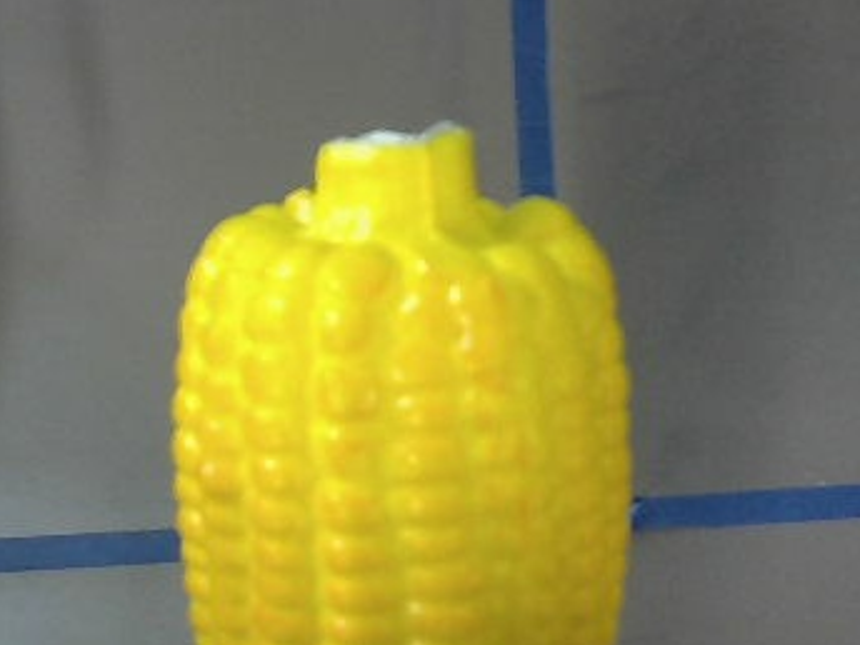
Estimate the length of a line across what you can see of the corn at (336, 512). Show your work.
Physical size ~ 4.9 cm
Endpoints: (181, 512), (626, 512)
Apparent size = 626 - 181 = 445 px
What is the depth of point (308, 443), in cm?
11.7
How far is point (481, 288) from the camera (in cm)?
11.4
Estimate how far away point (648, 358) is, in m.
0.332
